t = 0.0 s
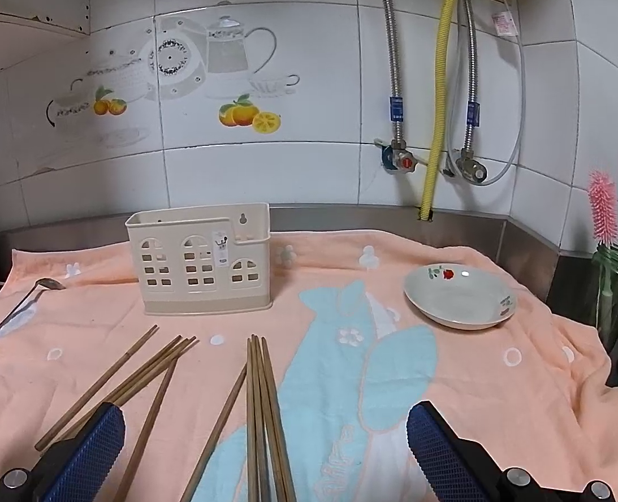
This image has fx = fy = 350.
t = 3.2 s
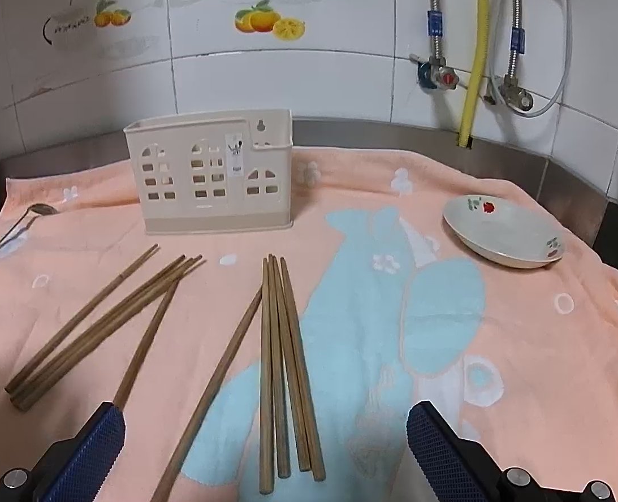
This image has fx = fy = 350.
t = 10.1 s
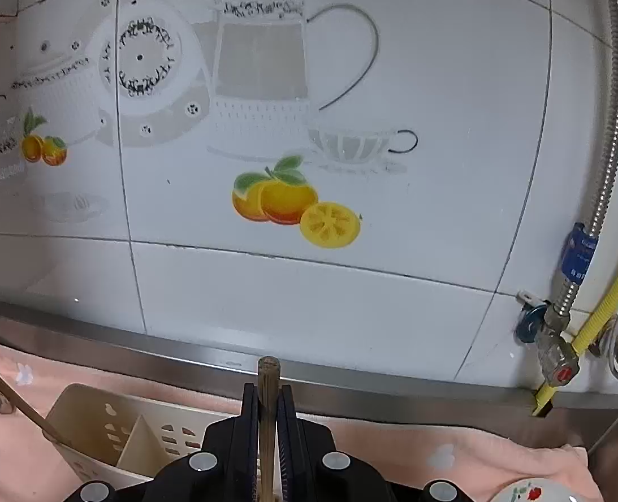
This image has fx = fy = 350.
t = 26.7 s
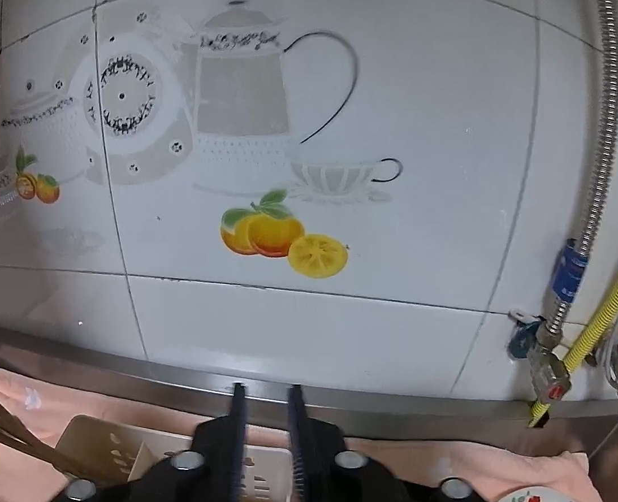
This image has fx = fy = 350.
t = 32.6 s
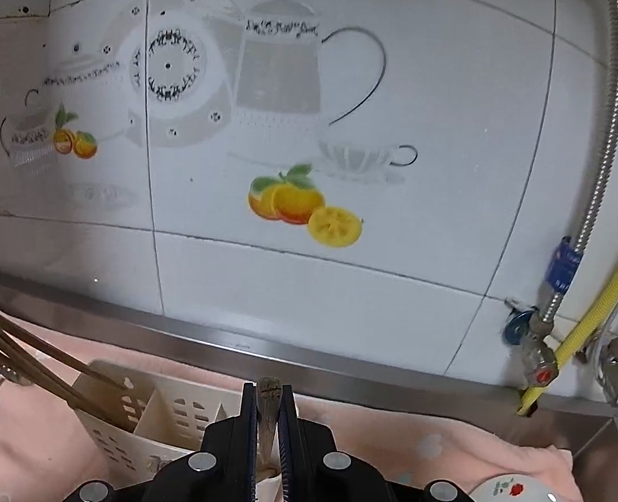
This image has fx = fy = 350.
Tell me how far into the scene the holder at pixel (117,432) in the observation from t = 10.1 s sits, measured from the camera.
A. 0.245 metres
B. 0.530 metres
A
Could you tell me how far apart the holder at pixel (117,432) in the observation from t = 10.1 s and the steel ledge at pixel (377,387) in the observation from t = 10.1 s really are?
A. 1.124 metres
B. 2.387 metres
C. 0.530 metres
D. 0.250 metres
D
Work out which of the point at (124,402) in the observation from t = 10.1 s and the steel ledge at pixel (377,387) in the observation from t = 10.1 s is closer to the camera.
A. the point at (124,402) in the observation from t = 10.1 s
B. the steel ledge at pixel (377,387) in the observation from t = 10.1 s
A
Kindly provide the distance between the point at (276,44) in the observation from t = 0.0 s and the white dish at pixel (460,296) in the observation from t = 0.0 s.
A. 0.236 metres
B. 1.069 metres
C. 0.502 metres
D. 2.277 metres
C
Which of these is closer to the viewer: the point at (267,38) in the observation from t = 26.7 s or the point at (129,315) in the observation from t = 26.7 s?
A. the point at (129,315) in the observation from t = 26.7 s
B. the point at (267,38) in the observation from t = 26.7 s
B
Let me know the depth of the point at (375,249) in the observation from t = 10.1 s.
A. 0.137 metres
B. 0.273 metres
B
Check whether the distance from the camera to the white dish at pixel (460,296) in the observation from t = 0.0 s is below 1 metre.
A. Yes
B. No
A
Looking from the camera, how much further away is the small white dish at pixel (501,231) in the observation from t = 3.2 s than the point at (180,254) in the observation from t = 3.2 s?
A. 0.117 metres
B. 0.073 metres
B
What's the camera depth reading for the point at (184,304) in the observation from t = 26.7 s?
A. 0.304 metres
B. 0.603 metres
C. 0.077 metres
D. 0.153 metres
A
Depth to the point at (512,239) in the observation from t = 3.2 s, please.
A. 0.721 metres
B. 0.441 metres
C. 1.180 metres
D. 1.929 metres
B
